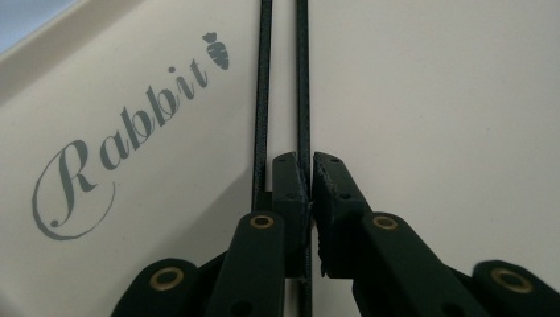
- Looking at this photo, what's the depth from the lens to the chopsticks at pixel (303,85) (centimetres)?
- about 12.9 cm
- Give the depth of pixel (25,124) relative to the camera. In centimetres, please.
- about 11.4 cm
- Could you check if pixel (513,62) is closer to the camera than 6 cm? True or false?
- false
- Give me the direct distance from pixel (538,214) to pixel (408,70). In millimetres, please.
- about 84 mm
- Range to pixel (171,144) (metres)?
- about 0.118 m
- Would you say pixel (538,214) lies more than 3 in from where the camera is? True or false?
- true
